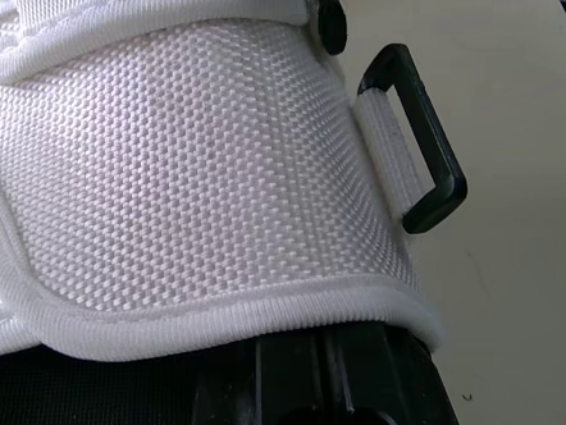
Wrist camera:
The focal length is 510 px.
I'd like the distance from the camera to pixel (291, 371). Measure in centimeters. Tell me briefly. The depth of pixel (291, 371) is 6.0 cm.
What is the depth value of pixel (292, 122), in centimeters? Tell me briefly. The camera is separated from pixel (292, 122) by 7.8 cm.
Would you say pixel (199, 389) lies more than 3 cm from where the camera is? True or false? True.
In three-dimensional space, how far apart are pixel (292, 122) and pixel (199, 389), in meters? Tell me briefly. The 3D distance between pixel (292, 122) and pixel (199, 389) comes to 0.041 m.
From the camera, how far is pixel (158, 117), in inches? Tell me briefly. Pixel (158, 117) sits 2.9 in from the camera.
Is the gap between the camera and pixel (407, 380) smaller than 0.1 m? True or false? True.
